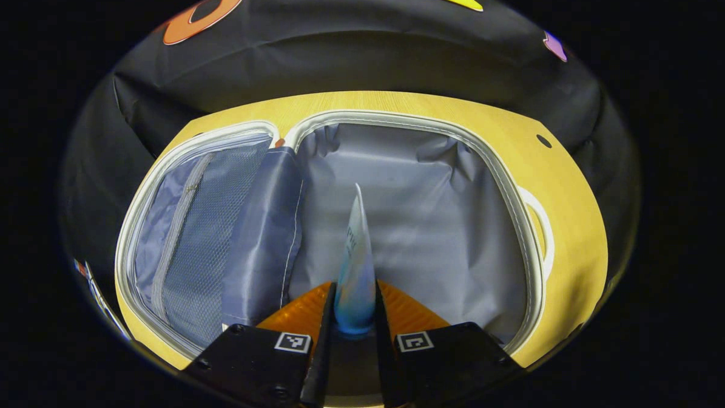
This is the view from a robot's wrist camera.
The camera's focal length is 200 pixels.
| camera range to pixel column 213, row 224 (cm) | 14.2 |
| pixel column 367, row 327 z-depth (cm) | 10.3 |
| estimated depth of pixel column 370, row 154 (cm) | 23.6 |
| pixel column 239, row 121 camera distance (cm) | 32.9 |
